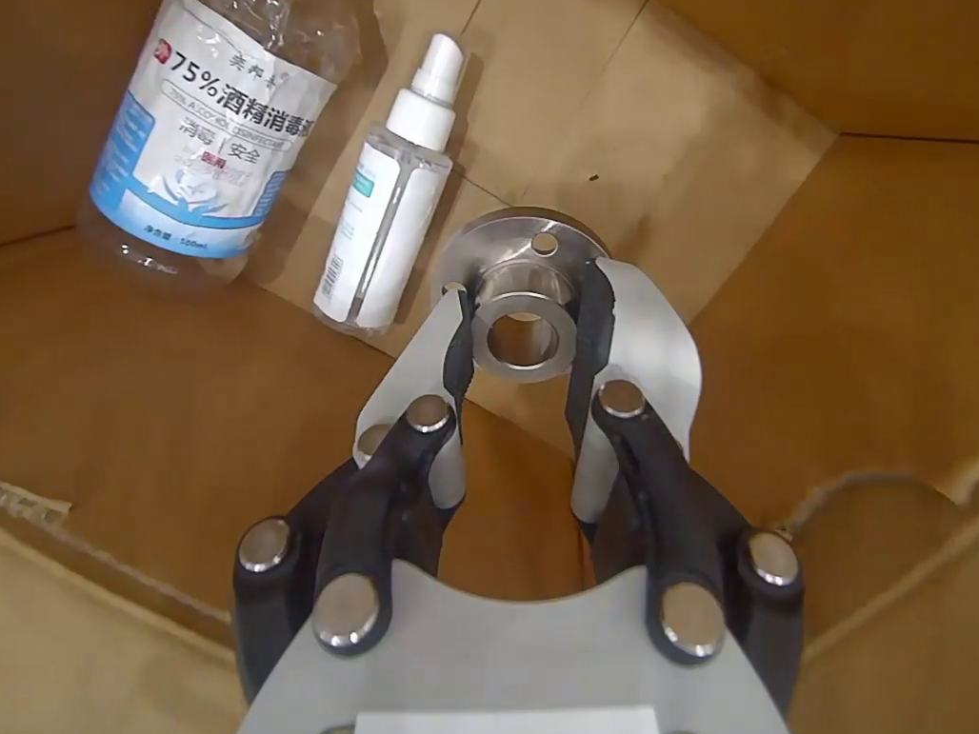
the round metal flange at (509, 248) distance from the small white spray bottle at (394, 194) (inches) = 4
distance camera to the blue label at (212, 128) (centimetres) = 16
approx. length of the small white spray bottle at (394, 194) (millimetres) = 137
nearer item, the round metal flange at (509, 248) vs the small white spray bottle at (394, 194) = round metal flange
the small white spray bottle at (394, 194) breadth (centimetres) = 4
